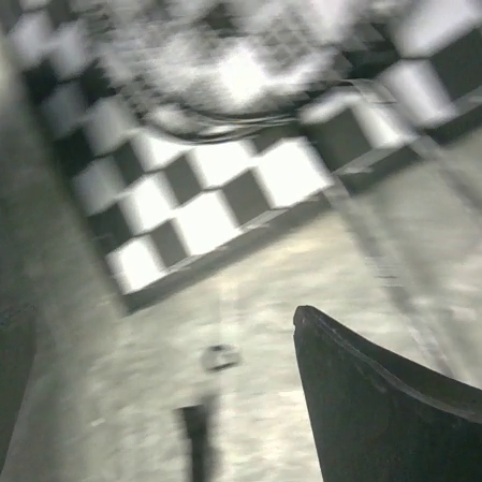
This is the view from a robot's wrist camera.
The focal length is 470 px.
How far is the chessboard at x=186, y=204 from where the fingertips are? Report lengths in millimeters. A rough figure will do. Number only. 201
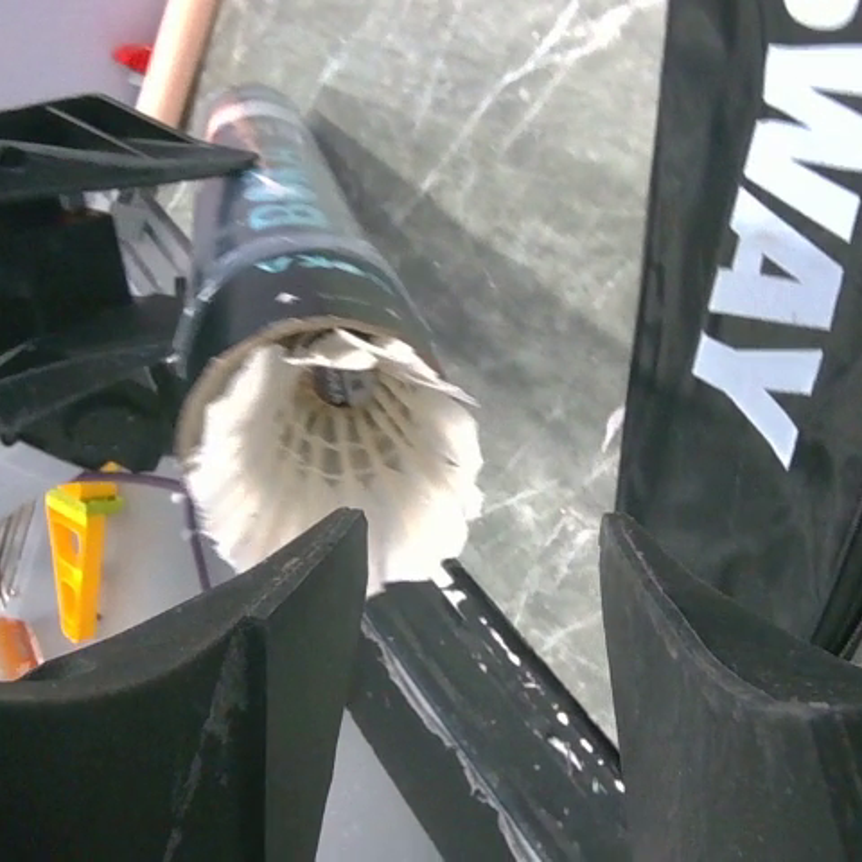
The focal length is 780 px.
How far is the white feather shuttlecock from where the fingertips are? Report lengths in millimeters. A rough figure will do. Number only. 58
